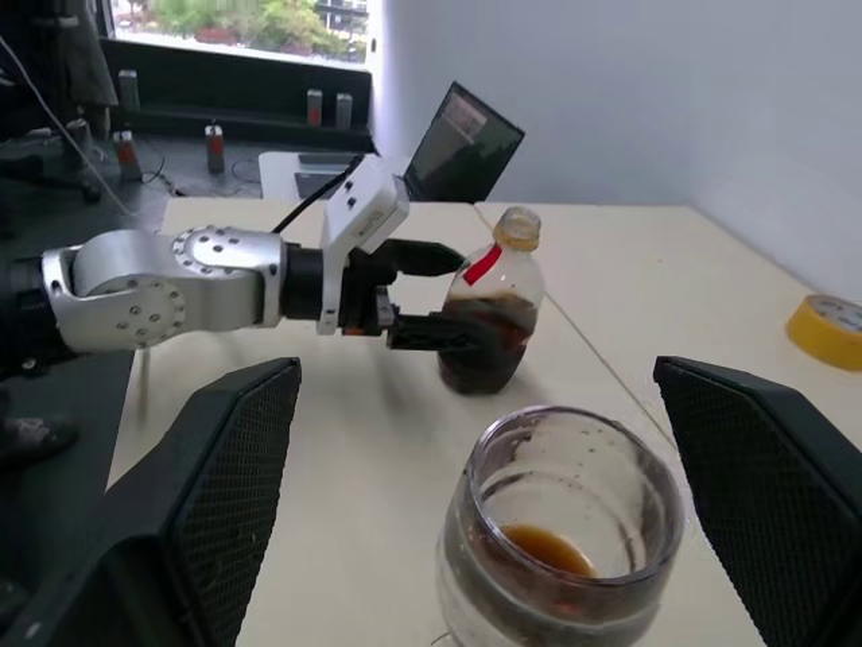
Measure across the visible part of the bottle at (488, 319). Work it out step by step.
Actual span ≈ 14.5 cm
Opposite edges: (464, 392), (525, 208)
Span in the image = √((525 - 464)² + (392 - 208)²) = 194 px
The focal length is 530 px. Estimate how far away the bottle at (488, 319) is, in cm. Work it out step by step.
Distance from the camera = focal length · actual span / span in the image = 530 · 14.5 / 194 = 39.6 cm
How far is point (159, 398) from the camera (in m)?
0.357
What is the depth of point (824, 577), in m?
0.061
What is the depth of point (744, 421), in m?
0.076
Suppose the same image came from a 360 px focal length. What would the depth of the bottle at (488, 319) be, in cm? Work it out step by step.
Distance from the camera = focal length · actual span / span in the image = 360 · 14.5 / 194 = 26.9 cm
